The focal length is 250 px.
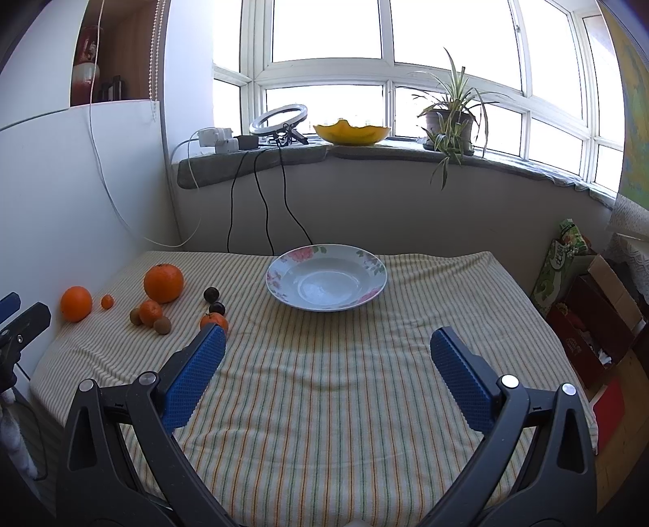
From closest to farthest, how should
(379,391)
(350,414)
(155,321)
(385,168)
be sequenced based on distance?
1. (350,414)
2. (379,391)
3. (155,321)
4. (385,168)

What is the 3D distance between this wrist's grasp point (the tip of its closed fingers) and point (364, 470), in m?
0.143

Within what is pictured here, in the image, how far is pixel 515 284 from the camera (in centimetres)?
34.3

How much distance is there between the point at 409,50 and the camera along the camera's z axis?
3.035ft

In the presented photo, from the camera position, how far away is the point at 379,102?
1.110 metres

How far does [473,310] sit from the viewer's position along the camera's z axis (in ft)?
1.037

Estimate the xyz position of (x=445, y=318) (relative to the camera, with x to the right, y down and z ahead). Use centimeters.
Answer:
(16.4, 8.5, 30.6)

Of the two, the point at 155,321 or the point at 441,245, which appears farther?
the point at 441,245

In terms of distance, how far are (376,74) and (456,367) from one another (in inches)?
52.99

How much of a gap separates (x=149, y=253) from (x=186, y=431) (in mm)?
483

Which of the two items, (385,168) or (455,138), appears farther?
(385,168)

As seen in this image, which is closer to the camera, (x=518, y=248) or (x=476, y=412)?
(x=476, y=412)

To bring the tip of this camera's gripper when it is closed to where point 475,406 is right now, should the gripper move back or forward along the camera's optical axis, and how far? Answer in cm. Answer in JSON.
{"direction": "back", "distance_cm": 6.9}

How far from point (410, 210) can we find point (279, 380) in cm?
48.8

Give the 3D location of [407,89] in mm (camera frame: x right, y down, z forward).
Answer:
(428, -877, 1041)

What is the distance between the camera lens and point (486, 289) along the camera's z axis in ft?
1.137

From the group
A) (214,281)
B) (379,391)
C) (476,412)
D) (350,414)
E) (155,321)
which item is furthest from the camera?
(214,281)

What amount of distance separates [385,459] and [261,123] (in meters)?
1.110

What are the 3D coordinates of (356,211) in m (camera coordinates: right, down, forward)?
(0.073, -0.108, 0.588)

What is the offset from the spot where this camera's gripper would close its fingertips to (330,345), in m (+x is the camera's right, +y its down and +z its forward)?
(0.005, 0.068, 0.152)

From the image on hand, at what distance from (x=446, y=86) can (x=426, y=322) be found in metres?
0.649

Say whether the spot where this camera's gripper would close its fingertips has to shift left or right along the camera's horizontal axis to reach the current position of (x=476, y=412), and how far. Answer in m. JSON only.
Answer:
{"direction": "right", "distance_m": 0.048}

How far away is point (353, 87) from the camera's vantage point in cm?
108.0

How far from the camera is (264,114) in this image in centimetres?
94.2

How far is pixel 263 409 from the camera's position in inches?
7.94

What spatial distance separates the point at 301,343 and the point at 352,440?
13.6cm

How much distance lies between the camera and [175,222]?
0.651 m
